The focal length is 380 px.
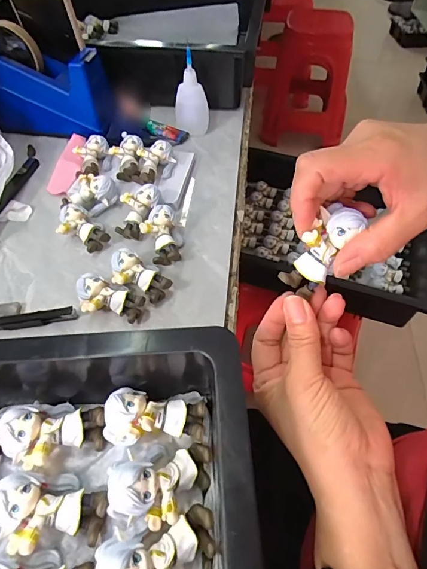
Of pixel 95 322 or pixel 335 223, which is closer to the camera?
pixel 335 223

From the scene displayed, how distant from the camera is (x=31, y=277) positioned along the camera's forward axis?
37.4 centimetres

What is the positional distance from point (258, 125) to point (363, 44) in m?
0.564

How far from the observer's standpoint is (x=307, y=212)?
0.739ft

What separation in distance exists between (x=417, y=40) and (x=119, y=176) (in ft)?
5.115

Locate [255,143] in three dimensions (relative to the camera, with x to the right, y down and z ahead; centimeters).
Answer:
(17.6, -60.1, 160.9)

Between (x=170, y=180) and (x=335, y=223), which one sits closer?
(x=335, y=223)

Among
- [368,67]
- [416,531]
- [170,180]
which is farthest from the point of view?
[368,67]

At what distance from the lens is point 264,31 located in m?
1.586

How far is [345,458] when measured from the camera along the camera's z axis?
0.210 metres

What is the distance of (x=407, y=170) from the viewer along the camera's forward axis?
0.687ft

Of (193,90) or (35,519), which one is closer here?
(35,519)

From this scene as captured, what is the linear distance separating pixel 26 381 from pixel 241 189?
0.314 metres

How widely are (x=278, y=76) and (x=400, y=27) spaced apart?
528mm

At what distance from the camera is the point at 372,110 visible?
1.619 m

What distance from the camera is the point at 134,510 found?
8.20 inches

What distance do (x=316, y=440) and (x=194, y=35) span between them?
708 mm

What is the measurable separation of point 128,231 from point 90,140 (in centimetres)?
14.6

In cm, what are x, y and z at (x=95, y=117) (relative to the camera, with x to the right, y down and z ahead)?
(-15.3, -21.7, 48.6)

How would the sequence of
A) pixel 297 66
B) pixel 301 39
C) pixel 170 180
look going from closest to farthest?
pixel 170 180, pixel 301 39, pixel 297 66

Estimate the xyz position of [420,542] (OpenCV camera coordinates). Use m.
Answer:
(0.136, 0.169, 0.263)

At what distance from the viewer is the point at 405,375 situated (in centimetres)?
116.1

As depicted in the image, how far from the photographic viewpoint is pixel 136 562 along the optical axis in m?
0.192
